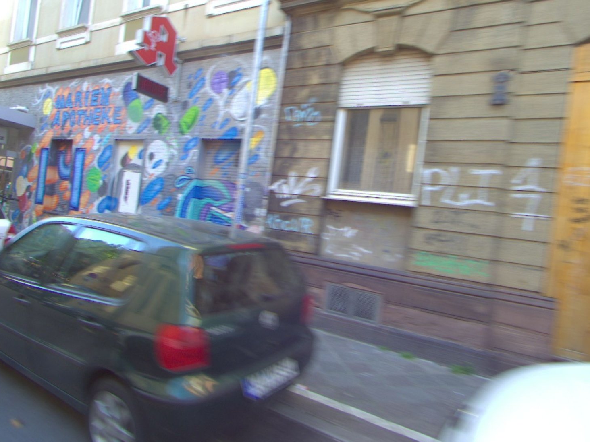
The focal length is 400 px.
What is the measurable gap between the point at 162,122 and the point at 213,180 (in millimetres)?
1685

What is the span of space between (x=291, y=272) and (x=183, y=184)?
4.98 metres

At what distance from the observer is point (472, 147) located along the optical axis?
15.6 feet

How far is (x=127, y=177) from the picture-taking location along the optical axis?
871cm

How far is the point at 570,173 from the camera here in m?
4.34

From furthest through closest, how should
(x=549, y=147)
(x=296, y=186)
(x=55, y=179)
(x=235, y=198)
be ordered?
(x=55, y=179)
(x=235, y=198)
(x=296, y=186)
(x=549, y=147)

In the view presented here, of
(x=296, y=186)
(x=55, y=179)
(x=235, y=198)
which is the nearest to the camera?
(x=296, y=186)

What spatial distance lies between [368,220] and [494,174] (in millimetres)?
1673

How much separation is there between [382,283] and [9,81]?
11.8 metres

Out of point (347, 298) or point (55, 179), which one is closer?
point (347, 298)

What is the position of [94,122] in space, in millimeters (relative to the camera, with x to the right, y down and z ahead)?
(-4525, -2147, 9193)

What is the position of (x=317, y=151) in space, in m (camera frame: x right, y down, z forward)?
(0.33, -0.98, 5.88)

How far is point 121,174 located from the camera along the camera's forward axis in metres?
8.78

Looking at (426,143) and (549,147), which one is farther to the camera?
(426,143)

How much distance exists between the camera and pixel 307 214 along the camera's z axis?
5.87m

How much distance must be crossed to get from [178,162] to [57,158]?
4.60 m

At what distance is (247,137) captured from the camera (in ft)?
20.5

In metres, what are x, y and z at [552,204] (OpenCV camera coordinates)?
(2.86, -0.18, 4.35)

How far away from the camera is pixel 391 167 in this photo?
5.92m

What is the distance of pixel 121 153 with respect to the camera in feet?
28.9

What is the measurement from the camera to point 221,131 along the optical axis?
7.10 m

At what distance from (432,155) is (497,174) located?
80 cm

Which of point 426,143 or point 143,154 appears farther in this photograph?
point 143,154
